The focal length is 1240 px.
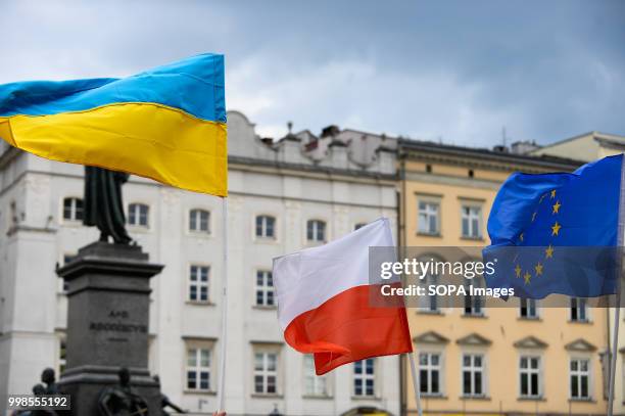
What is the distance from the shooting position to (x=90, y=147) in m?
12.3

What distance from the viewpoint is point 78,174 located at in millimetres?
44938

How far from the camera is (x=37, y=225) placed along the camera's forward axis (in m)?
43.9

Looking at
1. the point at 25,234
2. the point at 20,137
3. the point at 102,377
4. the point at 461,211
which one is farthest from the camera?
the point at 461,211

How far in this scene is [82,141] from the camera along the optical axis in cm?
1228

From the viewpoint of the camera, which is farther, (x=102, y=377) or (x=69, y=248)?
(x=69, y=248)

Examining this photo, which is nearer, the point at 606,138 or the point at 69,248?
the point at 69,248

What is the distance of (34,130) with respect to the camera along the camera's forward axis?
40.3 feet

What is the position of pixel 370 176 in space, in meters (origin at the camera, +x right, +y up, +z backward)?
(2.35, 1.29, -50.56)

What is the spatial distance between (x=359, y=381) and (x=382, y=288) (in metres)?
35.6

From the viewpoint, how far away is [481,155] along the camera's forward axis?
53094 mm

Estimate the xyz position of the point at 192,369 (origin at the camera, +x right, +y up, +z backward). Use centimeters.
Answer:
(-440, -591, -4544)

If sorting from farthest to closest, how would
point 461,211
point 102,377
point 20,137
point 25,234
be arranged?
point 461,211
point 25,234
point 102,377
point 20,137

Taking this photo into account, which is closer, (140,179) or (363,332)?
(363,332)

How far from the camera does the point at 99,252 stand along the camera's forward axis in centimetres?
2150

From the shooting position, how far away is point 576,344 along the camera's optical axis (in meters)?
53.7

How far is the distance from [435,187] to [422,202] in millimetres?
913

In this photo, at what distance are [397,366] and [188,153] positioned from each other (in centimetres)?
3766

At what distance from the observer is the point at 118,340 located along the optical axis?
2092 centimetres

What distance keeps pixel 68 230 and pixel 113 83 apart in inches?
1258

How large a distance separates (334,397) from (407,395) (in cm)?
349

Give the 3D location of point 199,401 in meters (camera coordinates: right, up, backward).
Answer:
(-4.09, -7.00, -44.97)

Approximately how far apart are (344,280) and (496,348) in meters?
38.9
